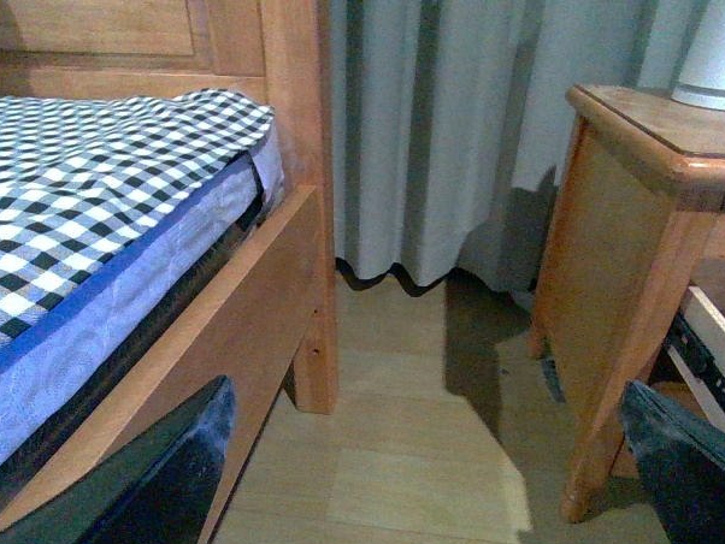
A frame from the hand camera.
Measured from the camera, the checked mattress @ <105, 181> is 28.8 cm away.
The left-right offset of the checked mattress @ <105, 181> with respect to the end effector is 17.5 cm to the left.
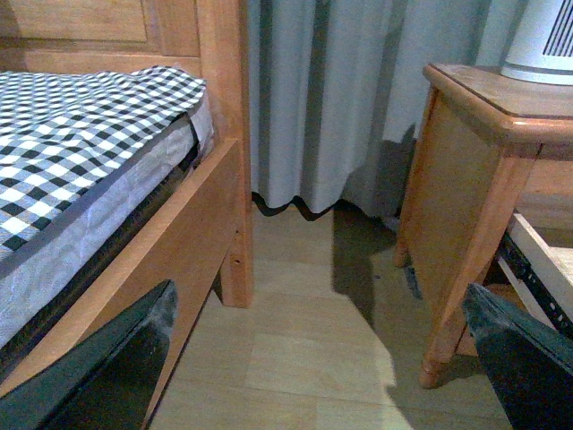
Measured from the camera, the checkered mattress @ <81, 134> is 28.7 cm away.
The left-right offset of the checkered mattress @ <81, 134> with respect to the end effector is 17.5 cm to the left.
